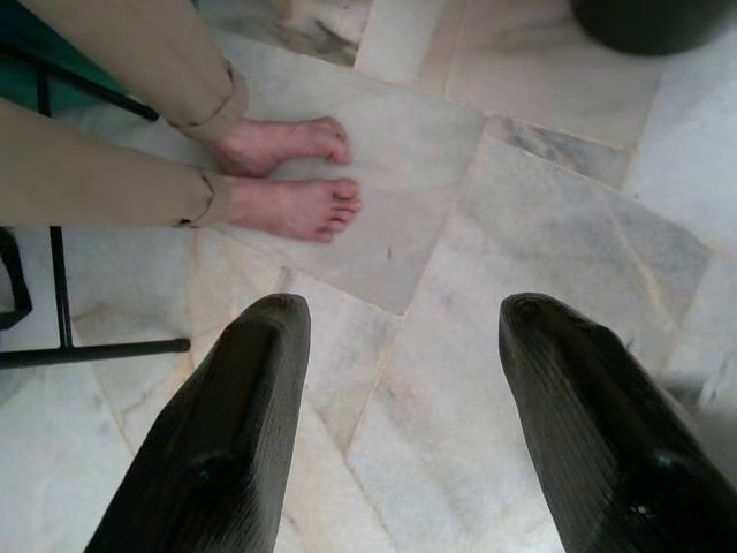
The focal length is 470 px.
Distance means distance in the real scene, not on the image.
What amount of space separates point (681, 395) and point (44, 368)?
3.290ft

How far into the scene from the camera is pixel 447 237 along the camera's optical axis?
0.645 meters

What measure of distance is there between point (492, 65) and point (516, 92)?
55mm

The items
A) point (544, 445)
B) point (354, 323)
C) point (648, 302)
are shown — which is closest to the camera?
point (544, 445)

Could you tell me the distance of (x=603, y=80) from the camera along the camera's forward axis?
2.016 feet

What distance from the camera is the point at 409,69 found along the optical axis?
691mm

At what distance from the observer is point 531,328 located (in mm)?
82

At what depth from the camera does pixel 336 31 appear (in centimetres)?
73.2

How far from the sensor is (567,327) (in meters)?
0.077

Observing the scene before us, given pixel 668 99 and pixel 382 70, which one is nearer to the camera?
pixel 668 99

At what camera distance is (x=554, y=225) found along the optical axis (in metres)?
0.610

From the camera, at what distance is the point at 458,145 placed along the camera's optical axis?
2.156 ft

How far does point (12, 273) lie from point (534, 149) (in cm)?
91.6

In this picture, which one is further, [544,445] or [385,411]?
[385,411]

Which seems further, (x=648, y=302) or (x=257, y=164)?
(x=257, y=164)

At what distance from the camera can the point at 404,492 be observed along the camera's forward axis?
0.621m

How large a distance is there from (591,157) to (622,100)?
83 millimetres

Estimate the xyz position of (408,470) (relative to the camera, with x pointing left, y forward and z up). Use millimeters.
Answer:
(-48, 623, -261)

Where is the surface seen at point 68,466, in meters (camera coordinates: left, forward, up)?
(0.529, 0.809, -0.332)

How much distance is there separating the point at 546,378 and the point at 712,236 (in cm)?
61.7

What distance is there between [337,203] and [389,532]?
0.457m

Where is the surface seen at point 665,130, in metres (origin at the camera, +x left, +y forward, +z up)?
(-0.370, 0.588, 0.182)

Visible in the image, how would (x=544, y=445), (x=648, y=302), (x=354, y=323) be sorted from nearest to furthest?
(x=544, y=445) < (x=648, y=302) < (x=354, y=323)
